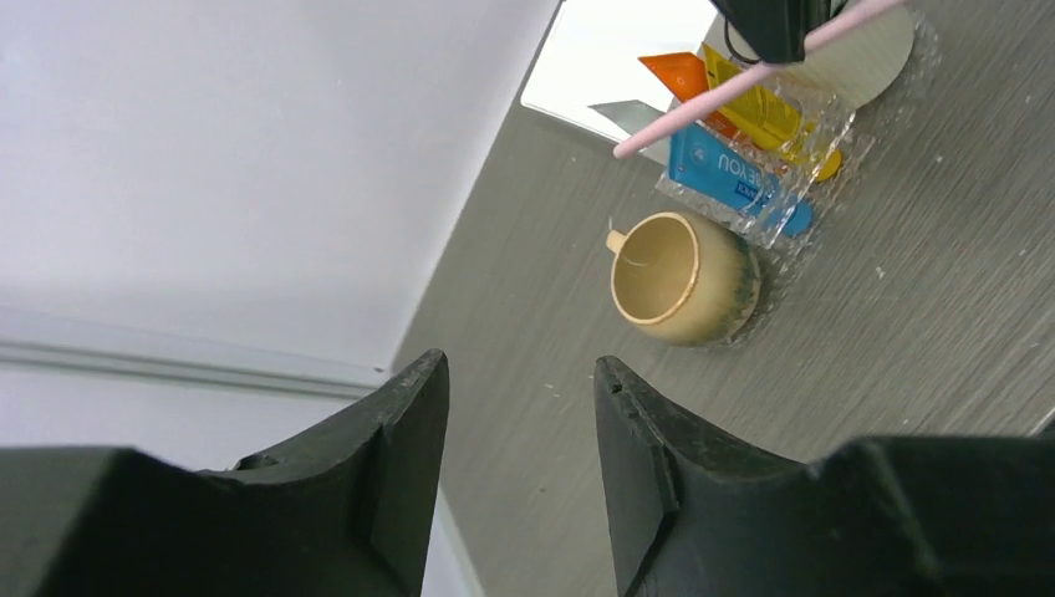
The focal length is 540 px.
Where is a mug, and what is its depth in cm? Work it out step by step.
Location: (664, 248)
Edges: (612, 285), (758, 270)
Size in pixels = √((758 - 612)² + (285 - 270)²) = 147 px
Physical size ≈ 10.8 cm
Distance = focal length × physical size / size in pixels = 540 × 10.8 / 147 = 39.7 cm
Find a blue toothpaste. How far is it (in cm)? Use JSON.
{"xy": [708, 167], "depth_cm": 33.0}
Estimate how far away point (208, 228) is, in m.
0.742
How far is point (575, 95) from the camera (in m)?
0.660
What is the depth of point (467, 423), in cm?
71.5
